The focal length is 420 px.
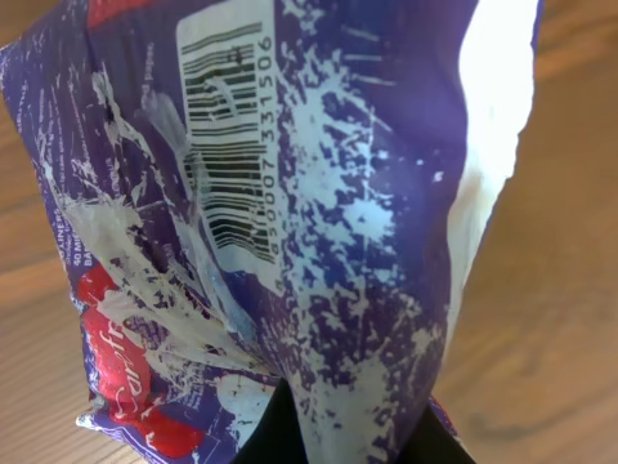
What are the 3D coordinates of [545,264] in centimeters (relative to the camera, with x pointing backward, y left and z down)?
(-27.4, -16.1, 2.2)

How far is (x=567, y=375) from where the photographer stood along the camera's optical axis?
0.899 feet

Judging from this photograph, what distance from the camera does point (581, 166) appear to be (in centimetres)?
28.2

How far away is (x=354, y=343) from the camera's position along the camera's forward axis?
2.39 inches

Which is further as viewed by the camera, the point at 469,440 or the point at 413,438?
the point at 469,440

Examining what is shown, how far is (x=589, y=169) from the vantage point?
0.283 metres

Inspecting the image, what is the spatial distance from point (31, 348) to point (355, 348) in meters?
0.222

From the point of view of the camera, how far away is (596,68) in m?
0.288

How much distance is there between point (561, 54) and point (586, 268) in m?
0.153

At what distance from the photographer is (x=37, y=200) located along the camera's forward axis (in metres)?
0.223

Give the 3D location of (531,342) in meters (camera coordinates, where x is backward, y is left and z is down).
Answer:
(-0.270, -0.149, 0.074)

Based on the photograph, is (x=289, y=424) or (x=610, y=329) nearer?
(x=289, y=424)

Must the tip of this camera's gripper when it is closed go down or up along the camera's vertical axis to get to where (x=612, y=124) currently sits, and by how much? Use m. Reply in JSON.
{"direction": "up", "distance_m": 0.113}

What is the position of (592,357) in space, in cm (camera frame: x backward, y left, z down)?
(-27.8, -19.9, 8.8)

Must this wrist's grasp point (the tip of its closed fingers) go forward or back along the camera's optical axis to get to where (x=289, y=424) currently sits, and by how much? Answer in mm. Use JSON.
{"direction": "back", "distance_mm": 33}

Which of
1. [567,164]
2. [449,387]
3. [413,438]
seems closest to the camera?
[413,438]

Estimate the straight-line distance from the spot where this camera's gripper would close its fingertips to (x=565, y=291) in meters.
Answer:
0.250

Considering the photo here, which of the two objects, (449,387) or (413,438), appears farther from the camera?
(449,387)

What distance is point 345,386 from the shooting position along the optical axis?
0.204 ft

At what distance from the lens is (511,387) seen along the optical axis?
0.875ft

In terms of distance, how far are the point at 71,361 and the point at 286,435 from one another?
0.676 feet

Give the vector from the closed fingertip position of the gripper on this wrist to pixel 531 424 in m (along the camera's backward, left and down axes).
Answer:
(-0.173, -0.142, 0.094)

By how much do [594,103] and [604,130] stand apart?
2.1cm

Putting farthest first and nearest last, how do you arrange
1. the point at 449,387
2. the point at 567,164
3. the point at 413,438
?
the point at 567,164
the point at 449,387
the point at 413,438

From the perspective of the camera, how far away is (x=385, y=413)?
6.2 centimetres

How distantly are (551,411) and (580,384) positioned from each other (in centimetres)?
2.9

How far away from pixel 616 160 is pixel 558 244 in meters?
0.080
